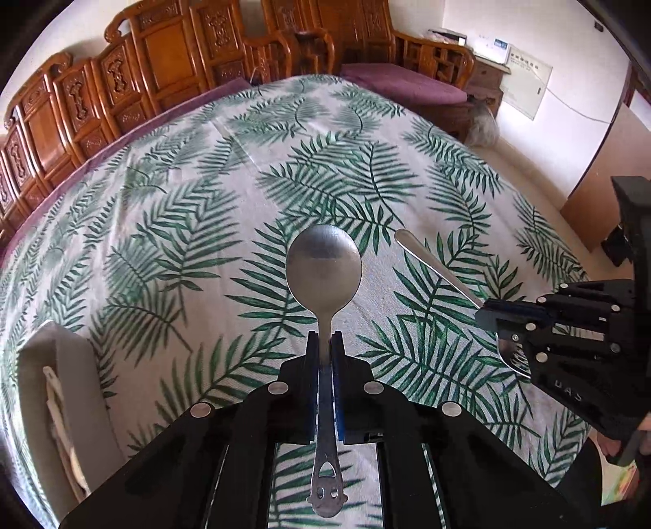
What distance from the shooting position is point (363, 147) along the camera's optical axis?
28.5cm

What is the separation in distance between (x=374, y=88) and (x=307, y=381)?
86.6cm

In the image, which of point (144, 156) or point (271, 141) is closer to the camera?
point (271, 141)

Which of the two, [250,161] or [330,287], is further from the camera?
[250,161]

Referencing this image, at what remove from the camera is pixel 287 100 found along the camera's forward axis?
0.384 metres

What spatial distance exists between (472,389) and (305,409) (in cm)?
14.1

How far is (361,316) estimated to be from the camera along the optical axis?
17.7 cm

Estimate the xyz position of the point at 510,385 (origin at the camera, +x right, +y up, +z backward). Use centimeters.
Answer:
(14.6, -8.5, -14.3)

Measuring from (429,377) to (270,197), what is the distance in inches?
8.49

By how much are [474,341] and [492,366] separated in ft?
0.087

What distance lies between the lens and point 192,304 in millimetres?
183

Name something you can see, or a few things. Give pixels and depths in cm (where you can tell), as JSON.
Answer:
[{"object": "grey open container", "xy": [61, 407]}, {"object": "fork", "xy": [435, 261], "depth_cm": 19.6}, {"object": "leaf-print tablecloth", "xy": [195, 228], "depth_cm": 22.4}, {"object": "steel spoon", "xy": [324, 265], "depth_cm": 13.8}, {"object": "purple-cushioned bench", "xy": [407, 86], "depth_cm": 67.0}]

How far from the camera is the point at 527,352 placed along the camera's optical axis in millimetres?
107

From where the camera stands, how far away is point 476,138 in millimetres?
1151

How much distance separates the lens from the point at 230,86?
2.485 ft

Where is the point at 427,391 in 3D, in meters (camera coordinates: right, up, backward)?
(0.070, -0.078, -0.148)

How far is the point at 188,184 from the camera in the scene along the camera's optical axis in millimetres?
261

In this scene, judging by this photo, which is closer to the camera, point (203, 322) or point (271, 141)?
point (203, 322)
